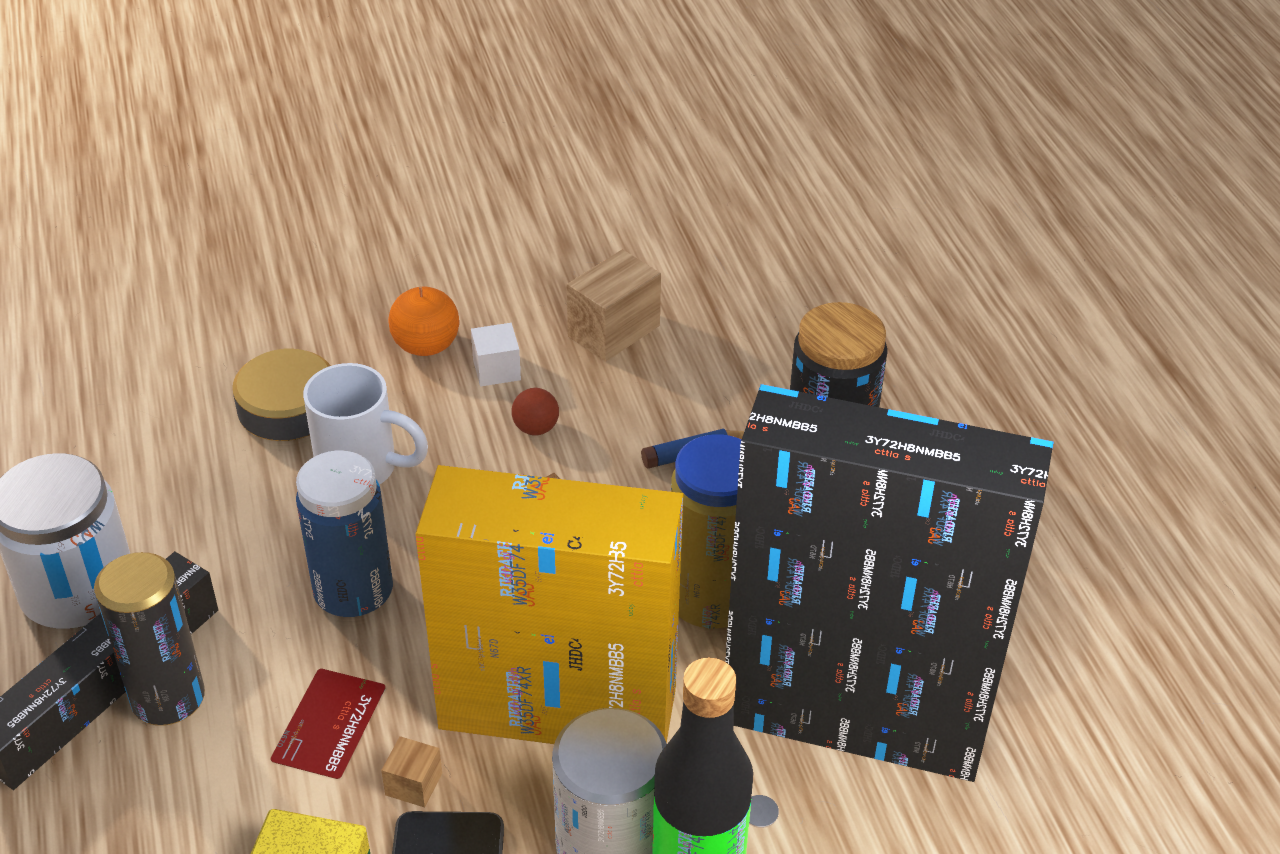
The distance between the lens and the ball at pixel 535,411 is 5 feet.
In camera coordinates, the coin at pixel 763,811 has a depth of 4 feet.
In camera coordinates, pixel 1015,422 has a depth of 5 feet.
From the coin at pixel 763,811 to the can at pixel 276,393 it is 2 feet.
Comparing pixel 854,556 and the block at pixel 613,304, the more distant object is the block at pixel 613,304.
